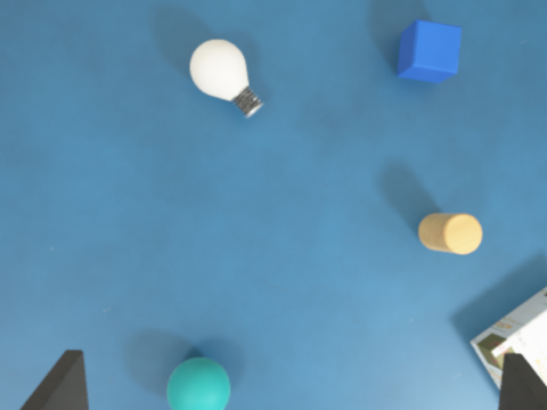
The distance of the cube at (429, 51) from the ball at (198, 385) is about 9 inches.
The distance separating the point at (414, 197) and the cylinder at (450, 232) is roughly 2 inches.
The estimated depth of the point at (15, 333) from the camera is 13 inches.
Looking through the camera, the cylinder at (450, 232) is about 13 inches away.
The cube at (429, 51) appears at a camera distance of 13 inches.
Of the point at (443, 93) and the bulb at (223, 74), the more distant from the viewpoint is the point at (443, 93).
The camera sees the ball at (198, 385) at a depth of 12 inches.
